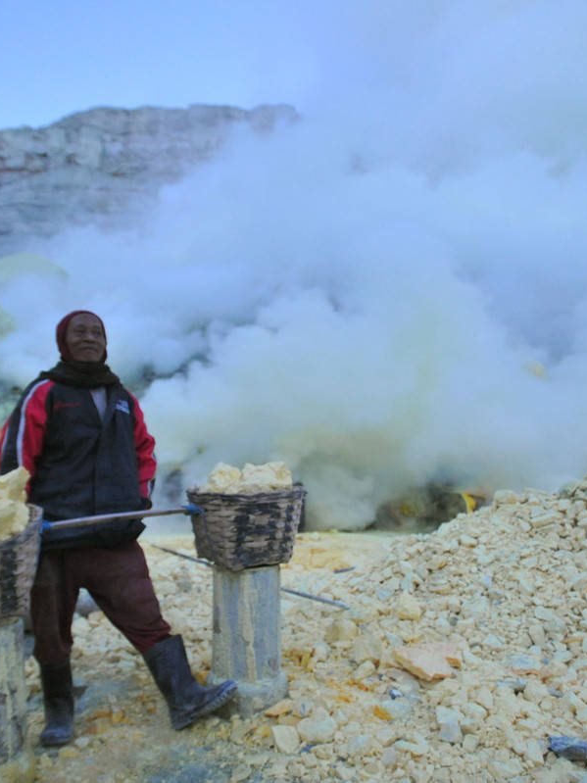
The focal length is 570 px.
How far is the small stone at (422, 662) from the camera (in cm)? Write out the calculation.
Opposite edges: (393, 658), (459, 659)
Real span ≈ 27.8 cm
Span in the image = √((459 − 393)² + (659 − 658)²) = 66 px
Distance = focal length × real span ÷ span in the image = 570 × 27.8 ÷ 66 = 240.1 cm
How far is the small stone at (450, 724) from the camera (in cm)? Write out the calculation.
Opposite edges: (447, 707), (450, 743)
Real span ≈ 12.6 cm
Span in the image = √((450 − 447)² + (743 − 707)²) = 36 px
Distance = focal length × real span ÷ span in the image = 570 × 12.6 ÷ 36 = 199.5 cm
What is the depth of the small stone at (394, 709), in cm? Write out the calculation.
Opposite edges: (373, 711), (411, 709)
Real span ≈ 14.5 cm
Span in the image = √((411 − 373)² + (711 − 709)²) = 38 px
Distance = focal length × real span ÷ span in the image = 570 × 14.5 ÷ 38 = 217.5 cm
